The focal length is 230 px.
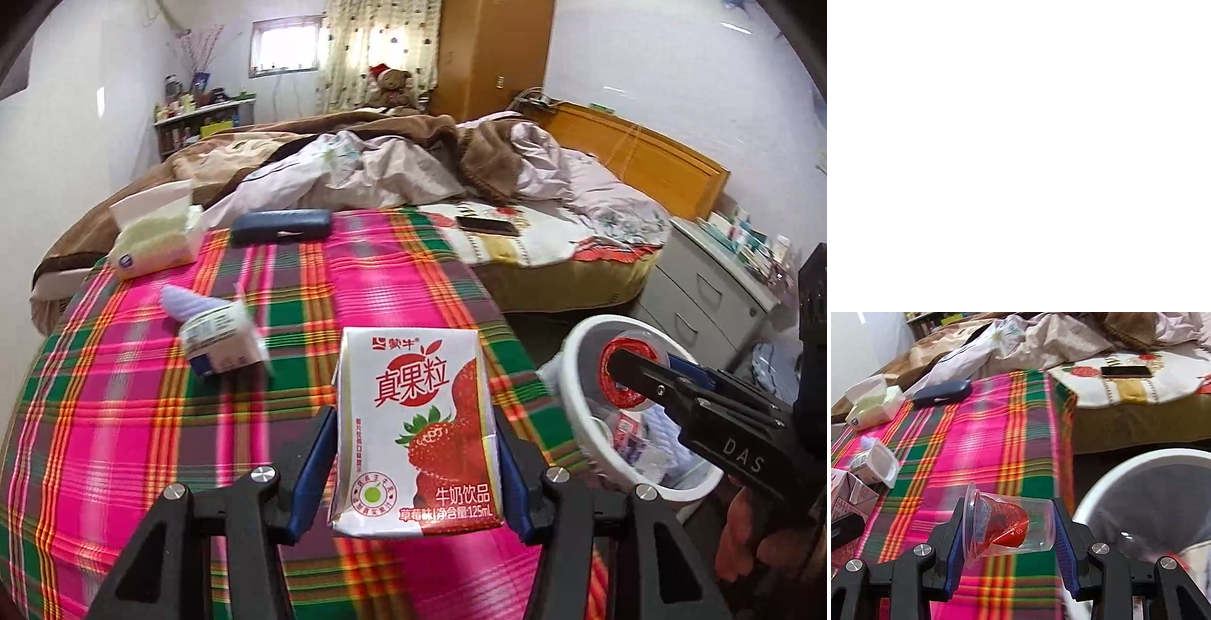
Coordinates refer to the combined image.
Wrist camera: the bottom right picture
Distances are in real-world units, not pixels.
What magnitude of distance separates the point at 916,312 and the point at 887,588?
2.802 meters

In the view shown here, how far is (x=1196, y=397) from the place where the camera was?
1.603 ft

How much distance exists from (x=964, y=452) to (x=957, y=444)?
1.04 inches

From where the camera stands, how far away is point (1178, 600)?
5.1 cm

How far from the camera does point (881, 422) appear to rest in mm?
464

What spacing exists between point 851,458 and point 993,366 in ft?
1.607

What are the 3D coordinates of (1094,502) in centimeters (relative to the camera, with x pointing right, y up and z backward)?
(7.0, -3.5, -21.1)

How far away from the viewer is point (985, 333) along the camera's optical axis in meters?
0.702

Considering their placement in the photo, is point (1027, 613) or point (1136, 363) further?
point (1136, 363)

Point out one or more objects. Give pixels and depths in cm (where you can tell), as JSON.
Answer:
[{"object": "white trash bin", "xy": [1185, 461], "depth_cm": 21.9}, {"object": "clear plastic cup", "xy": [1010, 528]}]

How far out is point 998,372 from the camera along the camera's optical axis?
688mm

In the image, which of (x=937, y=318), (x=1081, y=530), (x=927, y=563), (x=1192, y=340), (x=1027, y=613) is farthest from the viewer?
(x=937, y=318)

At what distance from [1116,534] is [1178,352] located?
0.805 metres

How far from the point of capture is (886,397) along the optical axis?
1.489 feet

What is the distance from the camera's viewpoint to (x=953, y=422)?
389 mm

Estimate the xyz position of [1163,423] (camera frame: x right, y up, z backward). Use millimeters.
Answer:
(396, 108, -552)

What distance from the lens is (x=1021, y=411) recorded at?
14.12 inches

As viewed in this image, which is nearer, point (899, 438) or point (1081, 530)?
point (1081, 530)
